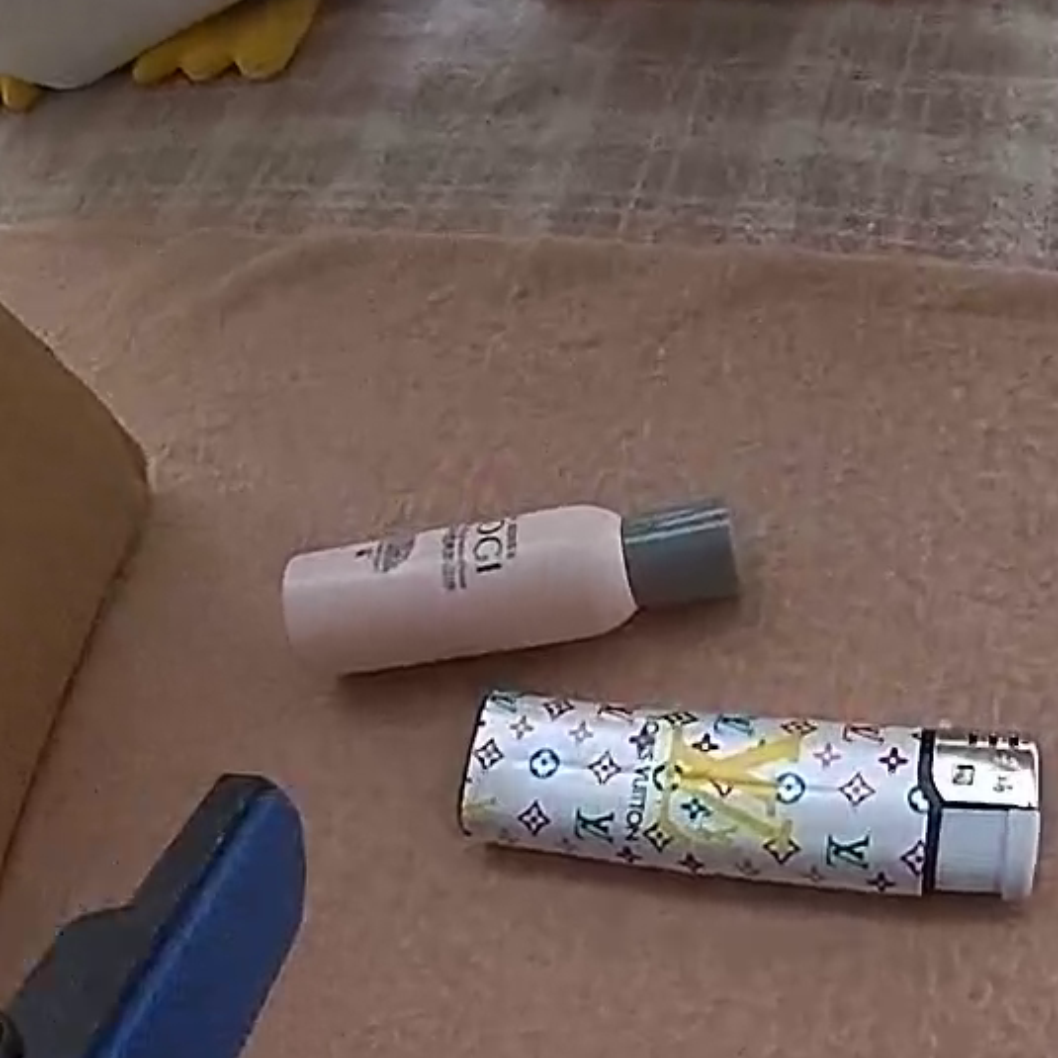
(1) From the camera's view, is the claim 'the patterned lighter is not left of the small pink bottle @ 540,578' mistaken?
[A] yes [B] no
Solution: [B]
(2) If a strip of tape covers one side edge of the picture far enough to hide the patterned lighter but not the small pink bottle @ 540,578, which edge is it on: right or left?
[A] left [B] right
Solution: [B]
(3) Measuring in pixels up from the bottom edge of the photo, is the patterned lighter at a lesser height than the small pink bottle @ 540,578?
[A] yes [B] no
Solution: [A]
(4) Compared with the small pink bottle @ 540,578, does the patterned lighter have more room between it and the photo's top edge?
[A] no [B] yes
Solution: [B]
